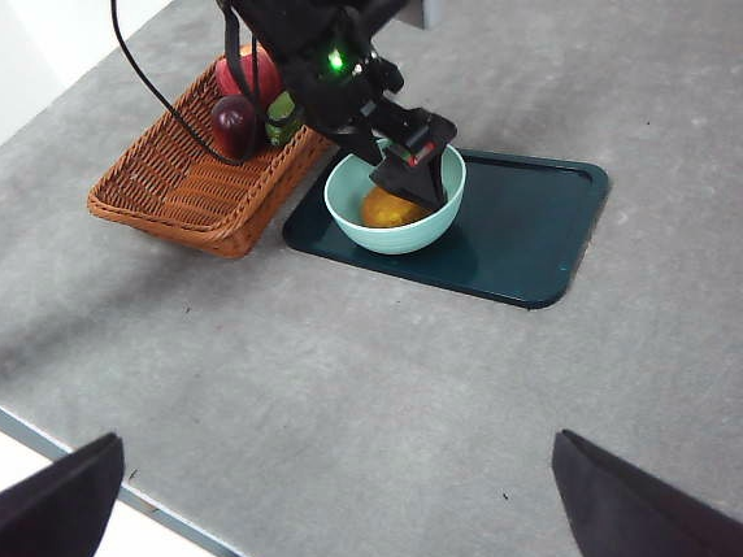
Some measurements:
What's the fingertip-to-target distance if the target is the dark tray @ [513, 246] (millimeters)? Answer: Close to 402 mm.
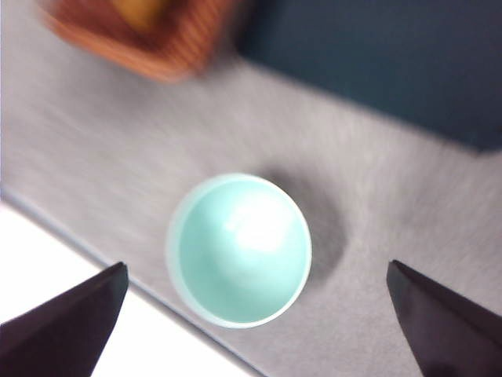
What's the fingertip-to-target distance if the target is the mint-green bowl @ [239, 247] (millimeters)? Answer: Close to 217 mm.
